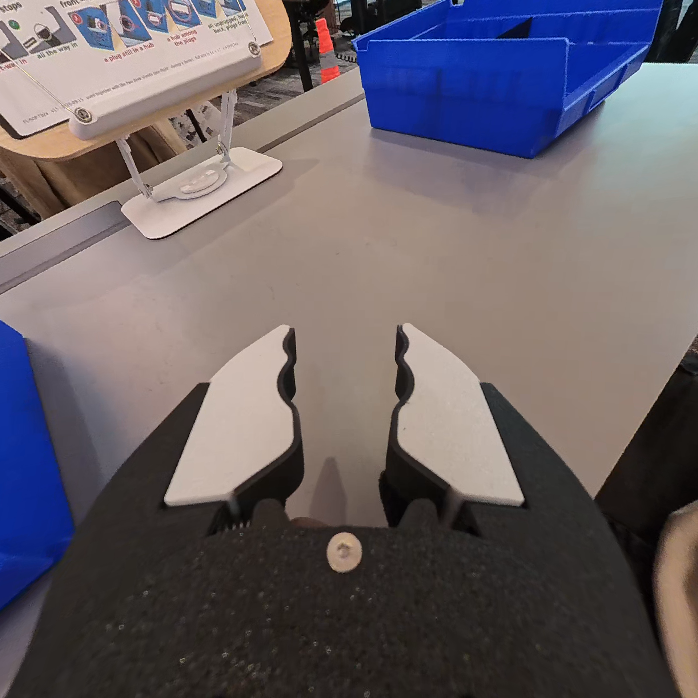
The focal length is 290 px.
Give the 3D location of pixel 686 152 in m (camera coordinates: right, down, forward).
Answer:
(0.343, -0.200, 0.298)

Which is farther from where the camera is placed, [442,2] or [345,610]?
[442,2]

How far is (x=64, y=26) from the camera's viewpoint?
0.26m

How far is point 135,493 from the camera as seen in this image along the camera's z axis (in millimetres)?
61

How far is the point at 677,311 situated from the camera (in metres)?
0.20

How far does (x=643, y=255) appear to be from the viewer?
9.19 inches

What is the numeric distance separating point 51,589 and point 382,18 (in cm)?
327.1

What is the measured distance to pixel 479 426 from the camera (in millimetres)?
77

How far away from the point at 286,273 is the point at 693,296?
322mm

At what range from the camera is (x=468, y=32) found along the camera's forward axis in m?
0.46

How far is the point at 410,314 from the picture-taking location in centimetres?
24.1

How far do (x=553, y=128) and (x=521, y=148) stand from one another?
3.7 centimetres

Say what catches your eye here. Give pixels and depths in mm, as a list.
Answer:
- white stand (200, 192): 427 mm
- blue bin (472, 109): 346 mm
- grey table (415, 245): 289 mm

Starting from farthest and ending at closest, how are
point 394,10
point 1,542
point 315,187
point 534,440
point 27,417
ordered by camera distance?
point 394,10, point 315,187, point 27,417, point 1,542, point 534,440

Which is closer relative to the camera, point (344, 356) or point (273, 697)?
point (273, 697)

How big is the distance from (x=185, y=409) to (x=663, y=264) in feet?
1.09

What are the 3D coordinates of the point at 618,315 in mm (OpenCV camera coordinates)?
(190, -24, 207)

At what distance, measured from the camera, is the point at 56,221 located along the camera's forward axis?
0.48 meters
